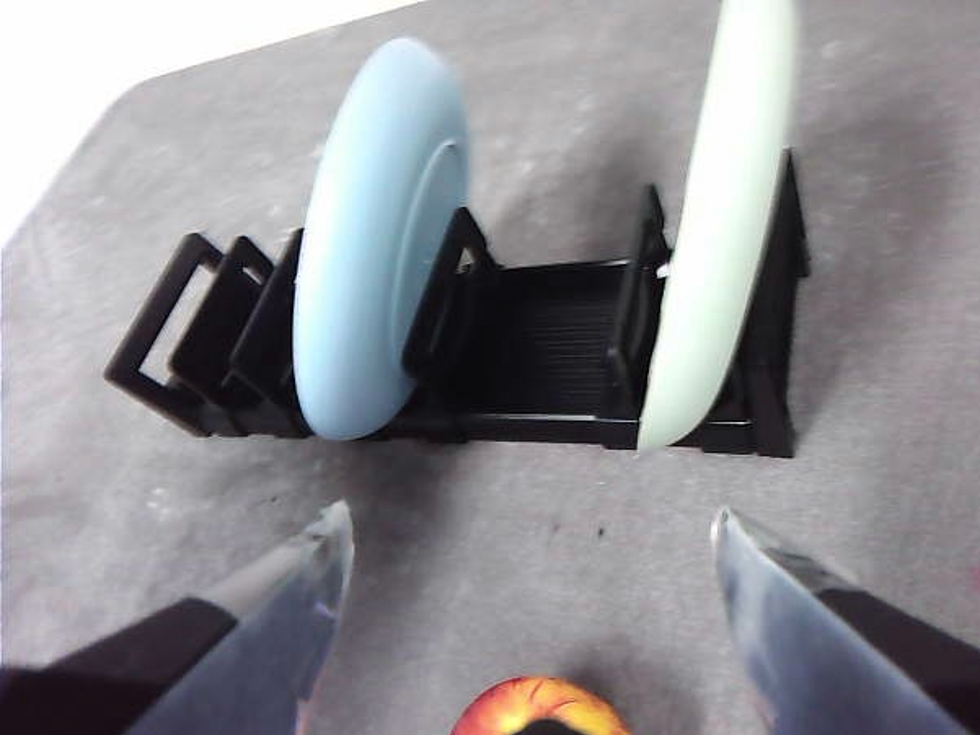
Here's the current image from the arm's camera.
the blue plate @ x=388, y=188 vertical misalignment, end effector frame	Up 0.041 metres
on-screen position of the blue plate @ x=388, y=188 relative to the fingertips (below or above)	Above
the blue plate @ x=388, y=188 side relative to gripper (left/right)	Left
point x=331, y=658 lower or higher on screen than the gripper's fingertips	Lower
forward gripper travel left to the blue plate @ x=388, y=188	0.186 metres
